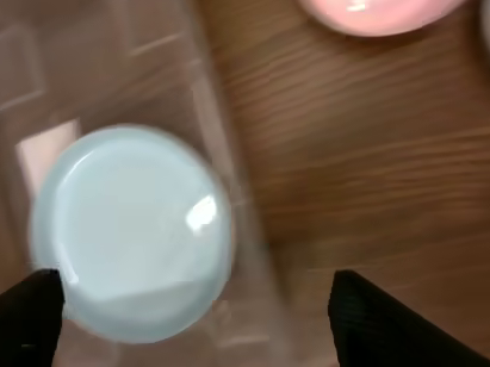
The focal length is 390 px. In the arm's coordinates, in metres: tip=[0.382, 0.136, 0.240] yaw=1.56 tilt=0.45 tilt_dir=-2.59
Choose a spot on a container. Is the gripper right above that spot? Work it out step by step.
Container: at (0, 38)
Going straight down, the gripper lands at: (263, 178)
Error right in the image ≈ -0.274 m
Error up in the image ≈ 0.136 m
Image right, in the arm's axes = (cos(yaw), sin(yaw)) = (cos(1.56), sin(1.56)) = (0.011, 1.000)
Image up, in the arm's axes = (-sin(yaw), cos(yaw)) = (-1.000, 0.011)
Move = error right * image right + error up * image up = -0.274 * (0.011, 1.000) + 0.136 * (-1.000, 0.011) = (-0.139, -0.273) m
Target = tip + move = (0.382, 0.136) + (-0.139, -0.273) = (0.243, -0.137) m
Length of the move = sqrt((-0.139)^2 + (-0.273)^2) = 0.306 m
Lined up (within 0.02 m)? 0.306 >= 0.02, so no
